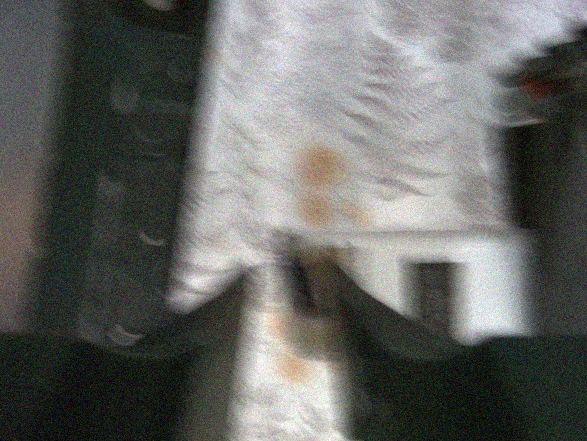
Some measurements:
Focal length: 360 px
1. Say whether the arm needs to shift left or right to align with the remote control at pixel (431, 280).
Right, as far as I can tell.
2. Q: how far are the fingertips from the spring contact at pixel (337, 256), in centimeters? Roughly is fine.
The spring contact at pixel (337, 256) is 2 centimeters away.
